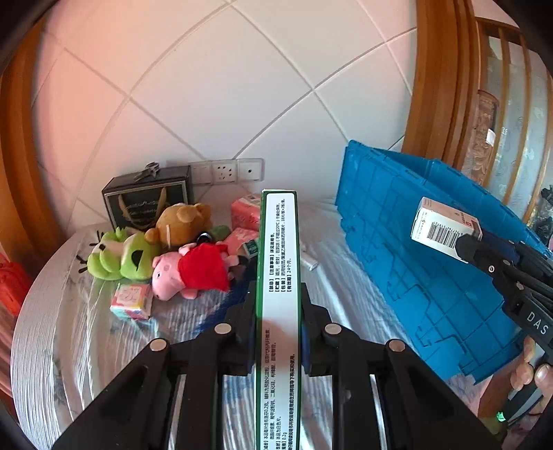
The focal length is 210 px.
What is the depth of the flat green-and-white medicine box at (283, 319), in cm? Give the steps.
Actual size ~ 1.8 cm
Opposite edges: (256, 319), (300, 320)
Size in the image = sqrt((300 - 256)**2 + (320 - 319)**2) = 44 px
Distance = focal length * actual size / size in the image = 210 * 1.8 / 44 = 8.6 cm
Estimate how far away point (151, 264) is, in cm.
40.2
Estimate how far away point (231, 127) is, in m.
0.580
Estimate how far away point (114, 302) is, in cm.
32.2
